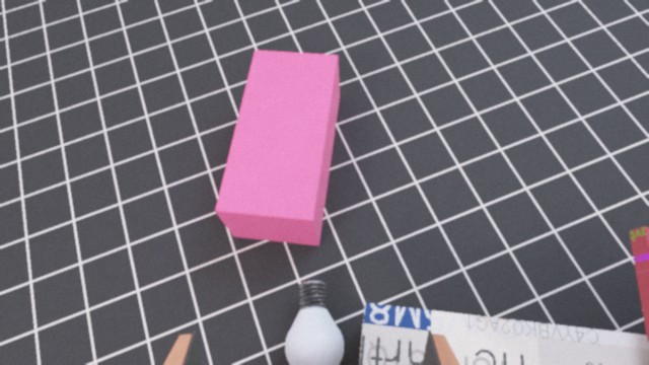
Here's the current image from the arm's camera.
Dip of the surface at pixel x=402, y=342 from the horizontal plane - 0°
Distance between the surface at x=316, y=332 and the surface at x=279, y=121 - 9.7 cm
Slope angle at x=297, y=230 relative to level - 90°
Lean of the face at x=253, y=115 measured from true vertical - 90°
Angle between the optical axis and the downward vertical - 26°
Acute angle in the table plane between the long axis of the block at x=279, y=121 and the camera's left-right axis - 83°
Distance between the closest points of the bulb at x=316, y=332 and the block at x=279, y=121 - 2.1 cm
